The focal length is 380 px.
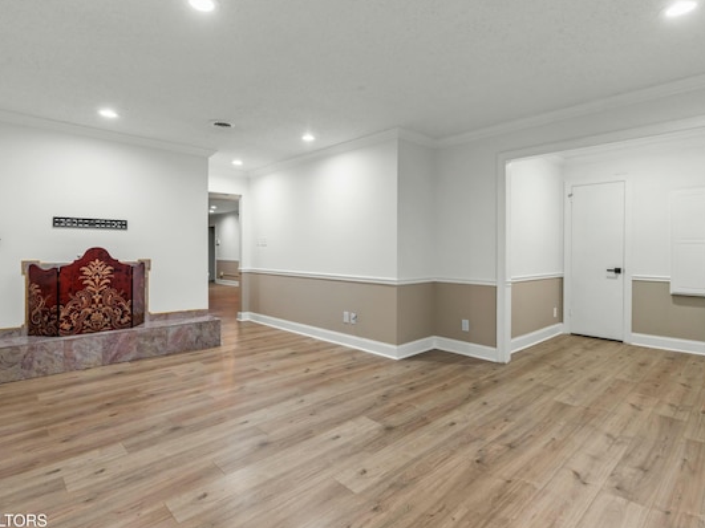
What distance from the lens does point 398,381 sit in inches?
143

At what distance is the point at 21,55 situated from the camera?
107 inches

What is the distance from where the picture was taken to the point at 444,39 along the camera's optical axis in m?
2.47

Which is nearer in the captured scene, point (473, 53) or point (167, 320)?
point (473, 53)

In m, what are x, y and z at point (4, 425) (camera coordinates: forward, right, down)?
(2.69, -2.45, 1.14)

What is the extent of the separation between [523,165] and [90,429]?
5232 mm

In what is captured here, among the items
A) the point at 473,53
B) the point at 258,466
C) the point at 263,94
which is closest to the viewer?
the point at 258,466

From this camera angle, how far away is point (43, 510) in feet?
5.98

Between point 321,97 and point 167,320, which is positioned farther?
point 167,320

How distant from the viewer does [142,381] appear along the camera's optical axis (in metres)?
3.61

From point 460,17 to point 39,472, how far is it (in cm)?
354

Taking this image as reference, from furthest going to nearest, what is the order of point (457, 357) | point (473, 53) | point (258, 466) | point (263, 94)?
1. point (457, 357)
2. point (263, 94)
3. point (473, 53)
4. point (258, 466)

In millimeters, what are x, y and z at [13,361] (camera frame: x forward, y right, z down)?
(3573, -3170, 914)

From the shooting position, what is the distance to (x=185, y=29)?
239 cm

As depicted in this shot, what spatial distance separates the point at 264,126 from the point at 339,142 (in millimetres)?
1004

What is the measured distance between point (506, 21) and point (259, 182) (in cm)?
477

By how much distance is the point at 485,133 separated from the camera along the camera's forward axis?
429 centimetres

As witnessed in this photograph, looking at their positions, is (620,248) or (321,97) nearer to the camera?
(321,97)

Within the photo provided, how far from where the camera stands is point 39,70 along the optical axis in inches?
117

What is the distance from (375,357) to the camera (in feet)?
14.5

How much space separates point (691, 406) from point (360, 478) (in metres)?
2.85

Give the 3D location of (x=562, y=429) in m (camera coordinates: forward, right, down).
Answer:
(2.70, 1.48, 1.17)

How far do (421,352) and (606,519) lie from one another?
287cm
